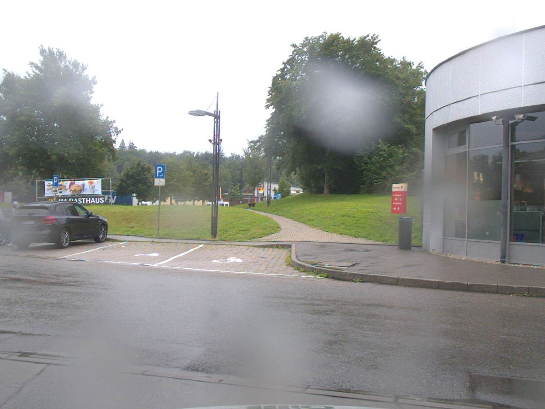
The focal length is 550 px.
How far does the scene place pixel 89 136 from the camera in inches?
2150

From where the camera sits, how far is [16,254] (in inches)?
704

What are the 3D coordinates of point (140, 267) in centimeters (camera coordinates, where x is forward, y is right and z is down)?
(1393, -336, 151)

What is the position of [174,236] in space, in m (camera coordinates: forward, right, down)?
(24.33, -4.34, 1.33)

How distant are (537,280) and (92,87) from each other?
176ft

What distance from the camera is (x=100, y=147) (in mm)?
62266

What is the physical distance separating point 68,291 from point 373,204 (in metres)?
25.8

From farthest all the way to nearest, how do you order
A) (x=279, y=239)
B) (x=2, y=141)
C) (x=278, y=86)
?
(x=2, y=141), (x=278, y=86), (x=279, y=239)

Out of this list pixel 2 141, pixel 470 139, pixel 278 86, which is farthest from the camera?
pixel 2 141

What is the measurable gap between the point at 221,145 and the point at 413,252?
10.2m

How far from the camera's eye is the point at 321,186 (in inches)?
1991

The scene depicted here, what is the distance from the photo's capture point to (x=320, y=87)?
42.4 metres

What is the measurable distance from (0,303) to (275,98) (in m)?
36.3

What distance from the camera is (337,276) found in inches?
464

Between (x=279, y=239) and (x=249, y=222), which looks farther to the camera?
(x=249, y=222)

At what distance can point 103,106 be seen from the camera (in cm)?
6216

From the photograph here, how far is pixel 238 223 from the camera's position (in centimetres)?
2617

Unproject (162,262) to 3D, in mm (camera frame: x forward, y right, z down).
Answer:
(15211, -3060, 1545)

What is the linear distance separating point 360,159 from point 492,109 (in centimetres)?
2879

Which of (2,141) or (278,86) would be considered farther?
(2,141)

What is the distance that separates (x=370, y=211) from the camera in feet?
98.3

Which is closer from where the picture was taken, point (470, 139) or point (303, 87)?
point (470, 139)

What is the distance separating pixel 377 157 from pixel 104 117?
29.5 m
